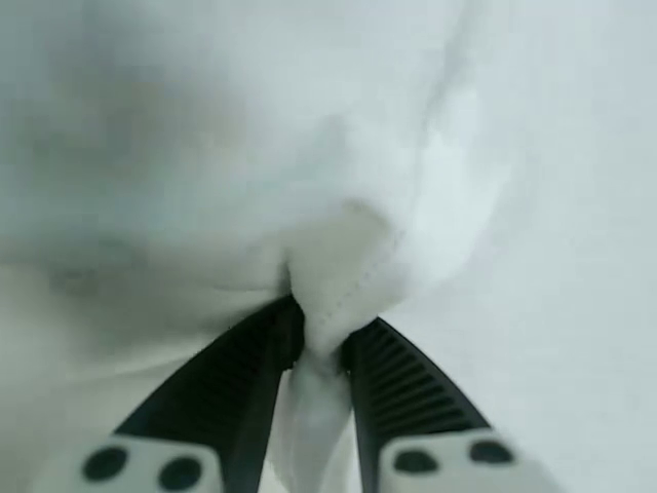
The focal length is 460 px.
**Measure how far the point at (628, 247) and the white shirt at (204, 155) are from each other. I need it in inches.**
4.6

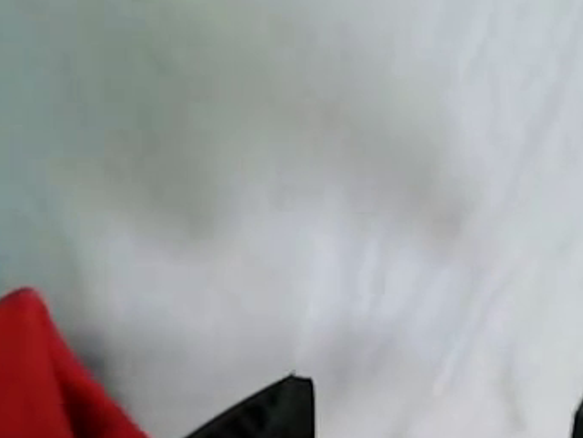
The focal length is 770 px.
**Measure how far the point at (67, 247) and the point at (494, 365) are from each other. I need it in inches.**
3.4

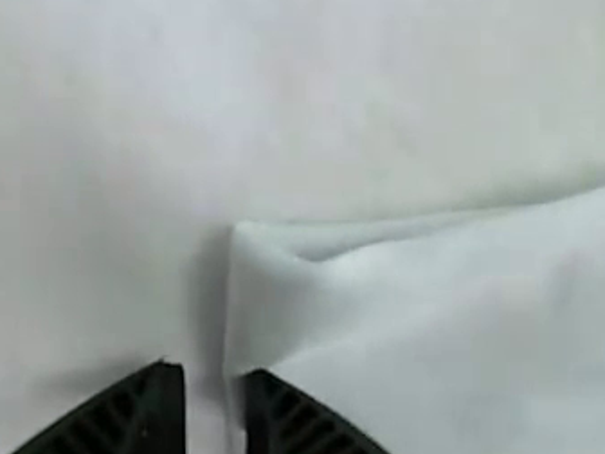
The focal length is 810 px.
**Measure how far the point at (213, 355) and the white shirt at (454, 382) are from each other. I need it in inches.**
1.8

